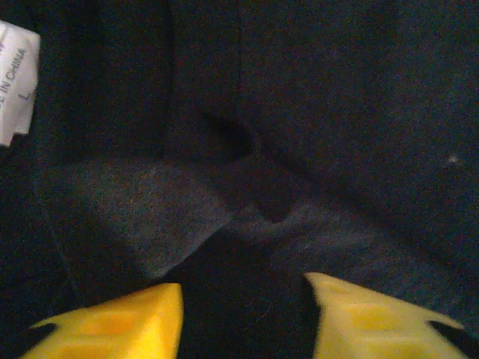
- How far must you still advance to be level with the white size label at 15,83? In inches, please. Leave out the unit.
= 0.6
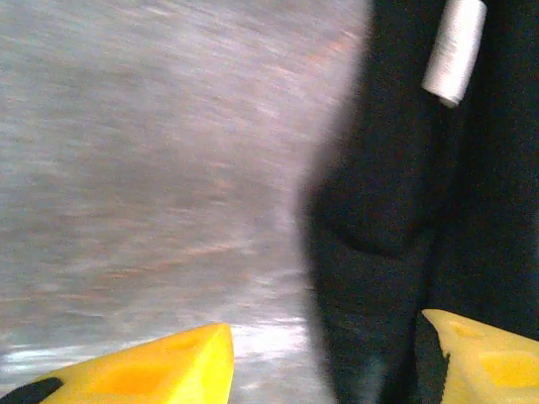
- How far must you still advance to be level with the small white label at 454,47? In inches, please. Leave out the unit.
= 2.5
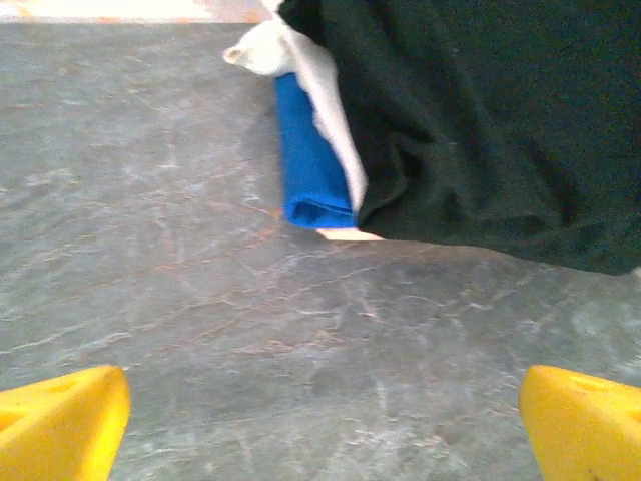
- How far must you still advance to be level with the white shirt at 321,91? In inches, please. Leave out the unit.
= 6.6
